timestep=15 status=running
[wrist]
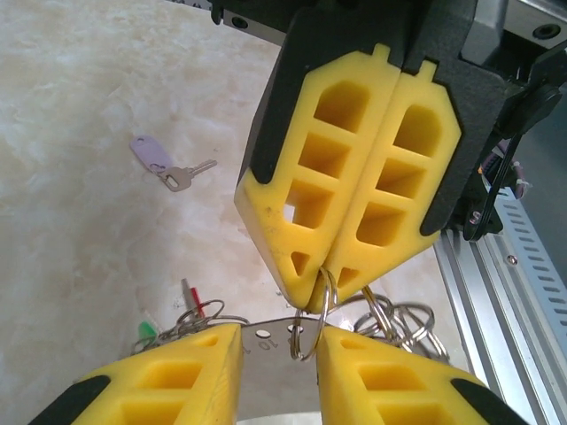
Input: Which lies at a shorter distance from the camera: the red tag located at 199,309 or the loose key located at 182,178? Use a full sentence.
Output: From the camera's viewpoint, the closer of the red tag located at 199,309 and the loose key located at 182,178 is the red tag.
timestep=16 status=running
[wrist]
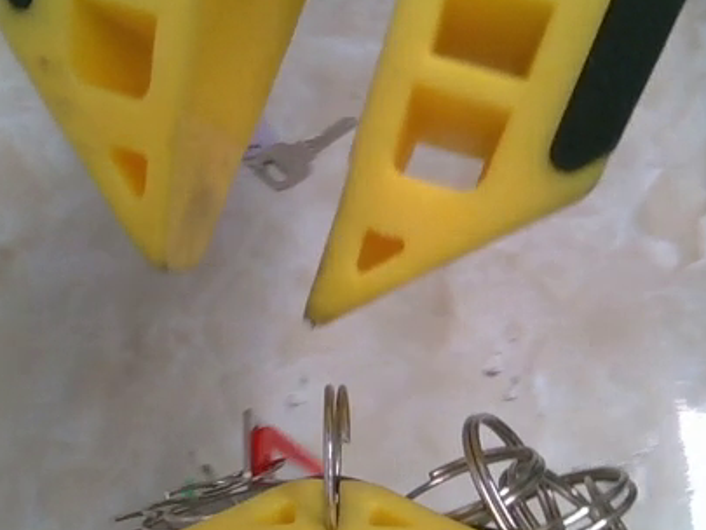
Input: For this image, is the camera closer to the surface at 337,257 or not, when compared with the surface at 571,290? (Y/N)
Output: Y
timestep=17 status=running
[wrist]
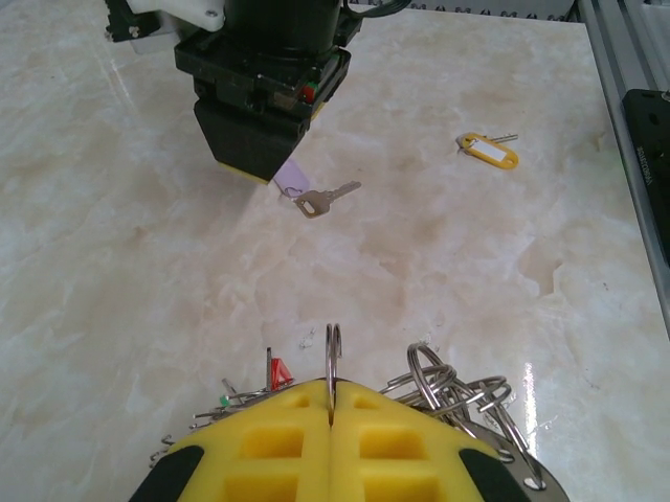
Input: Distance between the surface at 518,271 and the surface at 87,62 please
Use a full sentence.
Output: The distance of the surface at 518,271 from the surface at 87,62 is about 48 cm.
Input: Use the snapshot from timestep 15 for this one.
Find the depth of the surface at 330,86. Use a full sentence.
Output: From the look of it, the surface at 330,86 is 8 cm from the camera.
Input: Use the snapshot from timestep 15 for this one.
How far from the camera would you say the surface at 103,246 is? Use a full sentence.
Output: Along the camera's viewing axis, the surface at 103,246 is 25 cm out.
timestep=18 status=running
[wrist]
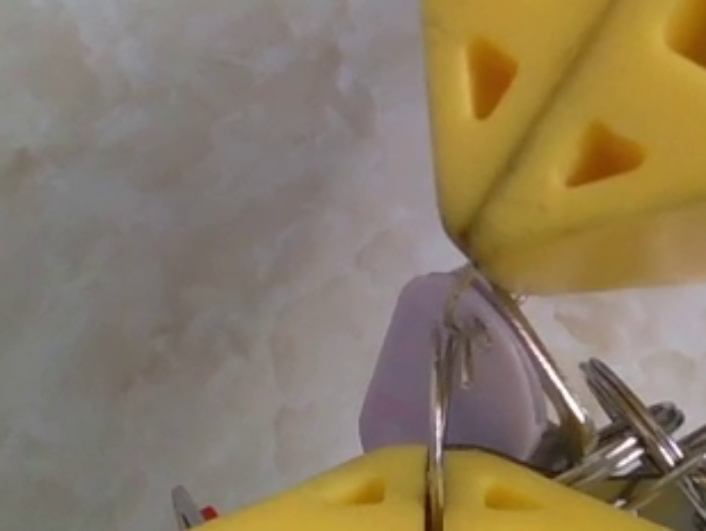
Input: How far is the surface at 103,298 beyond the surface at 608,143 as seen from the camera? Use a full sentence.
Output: Compared with the surface at 608,143, the surface at 103,298 is farther from the lens by 20 cm.
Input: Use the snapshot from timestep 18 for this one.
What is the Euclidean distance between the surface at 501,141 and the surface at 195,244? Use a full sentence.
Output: The straight-line distance between the surface at 501,141 and the surface at 195,244 is 22 cm.
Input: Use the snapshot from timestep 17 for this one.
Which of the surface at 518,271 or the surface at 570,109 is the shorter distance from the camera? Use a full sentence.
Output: From the camera's viewpoint, the closer of the surface at 518,271 and the surface at 570,109 is the surface at 518,271.
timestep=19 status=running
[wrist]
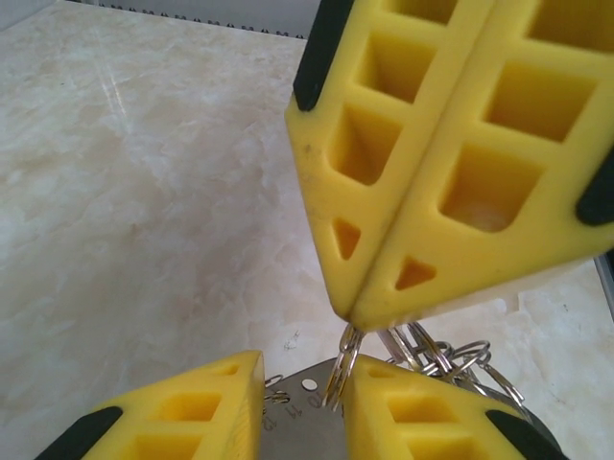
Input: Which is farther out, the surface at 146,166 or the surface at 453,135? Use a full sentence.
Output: Checking the surface at 146,166 against the surface at 453,135, the farther from the camera turns out to be the surface at 146,166.
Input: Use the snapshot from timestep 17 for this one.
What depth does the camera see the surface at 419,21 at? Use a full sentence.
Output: From the lens, the surface at 419,21 is about 48 cm away.
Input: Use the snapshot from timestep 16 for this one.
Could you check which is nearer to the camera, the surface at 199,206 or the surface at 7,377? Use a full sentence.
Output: When the surface at 199,206 and the surface at 7,377 are compared by distance to the camera, the closer is the surface at 199,206.
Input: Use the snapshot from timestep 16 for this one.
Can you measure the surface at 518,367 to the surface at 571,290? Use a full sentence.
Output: The direct distance between the surface at 518,367 and the surface at 571,290 works out to 4 cm.
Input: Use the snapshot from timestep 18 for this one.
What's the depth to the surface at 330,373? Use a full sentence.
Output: Along the camera's viewing axis, the surface at 330,373 is 26 cm out.
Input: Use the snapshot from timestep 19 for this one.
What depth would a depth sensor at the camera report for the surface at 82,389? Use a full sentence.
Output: The camera sees the surface at 82,389 at a depth of 22 cm.
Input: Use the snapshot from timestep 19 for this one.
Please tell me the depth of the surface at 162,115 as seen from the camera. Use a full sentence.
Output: The surface at 162,115 has a depth from the camera of 40 cm.
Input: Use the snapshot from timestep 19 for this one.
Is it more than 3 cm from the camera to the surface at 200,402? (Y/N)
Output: Y
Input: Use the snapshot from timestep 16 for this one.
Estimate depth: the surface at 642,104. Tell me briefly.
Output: The depth of the surface at 642,104 is 31 cm.
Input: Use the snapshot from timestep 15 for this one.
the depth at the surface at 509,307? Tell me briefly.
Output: The surface at 509,307 sits 30 cm from the camera.
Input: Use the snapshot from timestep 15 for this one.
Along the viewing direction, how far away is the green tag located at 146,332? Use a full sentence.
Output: The estimated depth of the green tag located at 146,332 from the camera is 22 cm.
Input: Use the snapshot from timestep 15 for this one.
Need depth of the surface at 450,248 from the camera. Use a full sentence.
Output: Along the camera's viewing axis, the surface at 450,248 is 33 cm out.
